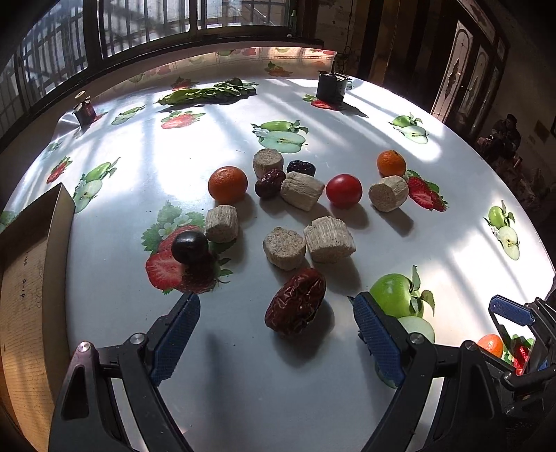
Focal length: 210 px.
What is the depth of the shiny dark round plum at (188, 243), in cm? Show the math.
True size ~ 2.3 cm
Edges: (185, 230), (193, 264)
Apparent size = sqrt((193 - 185)**2 + (264 - 230)**2) = 35 px
Distance = focal length * true size / apparent size = 210 * 2.3 / 35 = 13.8 cm
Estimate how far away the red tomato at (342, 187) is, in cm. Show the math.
True size ~ 2.9 cm
Edges: (335, 175), (353, 205)
Apparent size = sqrt((353 - 335)**2 + (205 - 175)**2) = 35 px
Distance = focal length * true size / apparent size = 210 * 2.9 / 35 = 17.4 cm
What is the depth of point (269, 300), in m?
0.130
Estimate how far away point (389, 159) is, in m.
0.195
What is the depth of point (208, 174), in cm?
19.6
